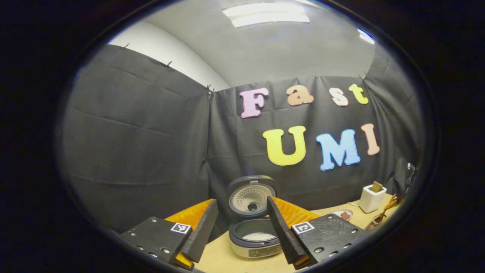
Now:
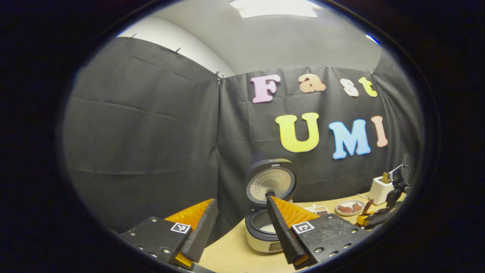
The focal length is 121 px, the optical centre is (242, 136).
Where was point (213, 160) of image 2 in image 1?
[203, 173]
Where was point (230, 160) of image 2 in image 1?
[220, 173]
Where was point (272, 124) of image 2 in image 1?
[260, 139]
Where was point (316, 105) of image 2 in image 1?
[303, 118]
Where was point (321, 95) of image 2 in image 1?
[308, 107]
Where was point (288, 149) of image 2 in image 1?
[275, 163]
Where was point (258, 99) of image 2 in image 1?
[246, 114]
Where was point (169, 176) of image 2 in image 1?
[162, 187]
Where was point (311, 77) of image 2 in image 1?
[299, 89]
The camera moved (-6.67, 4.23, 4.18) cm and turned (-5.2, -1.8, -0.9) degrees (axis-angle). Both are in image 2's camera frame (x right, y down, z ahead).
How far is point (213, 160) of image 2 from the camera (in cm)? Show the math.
Match in image 1: (203, 173)
Lens distortion: too large to triangulate
Depth by eye ~ 98.5 cm
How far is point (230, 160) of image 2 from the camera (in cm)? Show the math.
Match in image 1: (220, 173)
Lens distortion: too large to triangulate
Depth by eye ~ 100.2 cm
